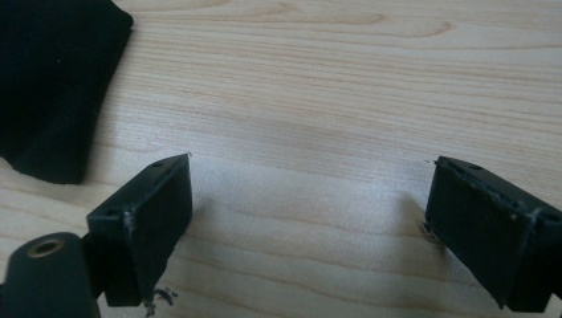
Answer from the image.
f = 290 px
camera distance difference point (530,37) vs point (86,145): 1.3 in
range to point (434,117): 4.7 in
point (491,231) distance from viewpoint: 2.6 in
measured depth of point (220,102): 4.9 in
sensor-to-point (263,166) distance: 4.3 in
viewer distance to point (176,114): 4.8 in
